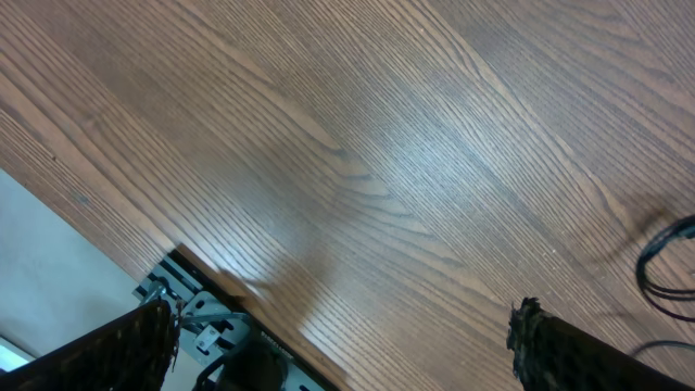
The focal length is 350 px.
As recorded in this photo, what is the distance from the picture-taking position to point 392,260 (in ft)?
1.261

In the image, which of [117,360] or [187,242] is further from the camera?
[187,242]

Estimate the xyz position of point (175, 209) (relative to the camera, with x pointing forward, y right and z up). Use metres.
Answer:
(0.376, -0.185, -0.014)

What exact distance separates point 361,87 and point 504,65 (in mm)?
145

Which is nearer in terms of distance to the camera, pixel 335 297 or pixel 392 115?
pixel 392 115

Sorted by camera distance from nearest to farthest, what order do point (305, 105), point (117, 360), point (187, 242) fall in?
point (117, 360)
point (305, 105)
point (187, 242)

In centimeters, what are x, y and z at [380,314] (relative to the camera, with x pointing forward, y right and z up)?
(39.5, 3.6, -13.2)

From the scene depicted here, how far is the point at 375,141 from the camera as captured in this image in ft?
1.194

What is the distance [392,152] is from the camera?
36.6 cm

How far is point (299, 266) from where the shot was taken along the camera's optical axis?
1.266 ft

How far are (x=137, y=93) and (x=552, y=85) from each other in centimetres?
42.2

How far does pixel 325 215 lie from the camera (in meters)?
0.377

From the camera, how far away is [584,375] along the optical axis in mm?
70

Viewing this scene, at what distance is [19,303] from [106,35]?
1.484m

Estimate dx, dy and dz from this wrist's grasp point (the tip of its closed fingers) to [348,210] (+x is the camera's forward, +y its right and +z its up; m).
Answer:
(0.281, 0.000, 0.019)

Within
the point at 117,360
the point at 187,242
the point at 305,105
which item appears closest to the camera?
the point at 117,360

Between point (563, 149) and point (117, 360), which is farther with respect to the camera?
point (563, 149)

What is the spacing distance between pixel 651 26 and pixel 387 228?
32.9 centimetres

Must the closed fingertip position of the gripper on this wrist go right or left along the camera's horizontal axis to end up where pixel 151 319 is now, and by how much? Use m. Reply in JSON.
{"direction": "left", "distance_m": 0.047}

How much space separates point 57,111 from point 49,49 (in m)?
0.060

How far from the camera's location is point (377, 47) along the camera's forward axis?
0.349 meters

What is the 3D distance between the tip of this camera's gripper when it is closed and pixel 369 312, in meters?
0.315

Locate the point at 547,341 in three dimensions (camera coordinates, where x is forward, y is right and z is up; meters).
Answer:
(0.082, 0.047, -0.034)

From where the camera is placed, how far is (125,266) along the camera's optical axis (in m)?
0.386

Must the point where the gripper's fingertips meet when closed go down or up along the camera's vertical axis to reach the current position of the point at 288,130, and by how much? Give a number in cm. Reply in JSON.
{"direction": "up", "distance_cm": 10.1}

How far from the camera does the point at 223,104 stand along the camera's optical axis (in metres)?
0.359

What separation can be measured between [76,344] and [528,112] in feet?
1.287
